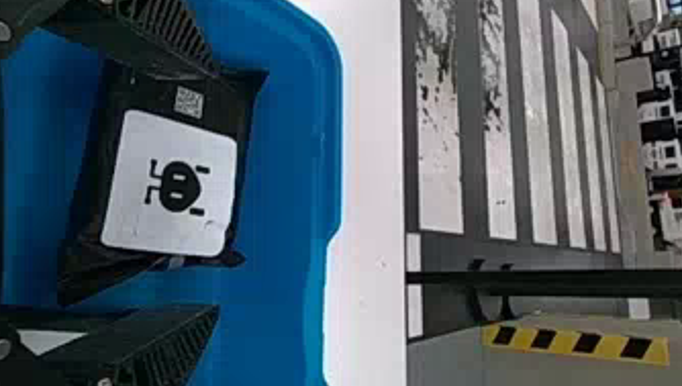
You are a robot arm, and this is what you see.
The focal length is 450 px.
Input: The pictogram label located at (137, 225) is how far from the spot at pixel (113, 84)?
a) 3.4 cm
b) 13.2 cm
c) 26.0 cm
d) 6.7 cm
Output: d)
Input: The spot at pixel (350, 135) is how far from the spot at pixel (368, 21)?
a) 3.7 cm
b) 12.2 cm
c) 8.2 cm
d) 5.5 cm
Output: b)
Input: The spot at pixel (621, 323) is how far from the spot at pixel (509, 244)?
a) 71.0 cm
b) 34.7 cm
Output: a)
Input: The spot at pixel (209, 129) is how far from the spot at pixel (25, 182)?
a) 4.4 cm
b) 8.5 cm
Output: b)
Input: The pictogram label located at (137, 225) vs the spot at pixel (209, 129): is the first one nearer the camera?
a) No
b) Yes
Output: b)
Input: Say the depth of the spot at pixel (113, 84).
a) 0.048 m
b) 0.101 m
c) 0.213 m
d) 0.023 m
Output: c)
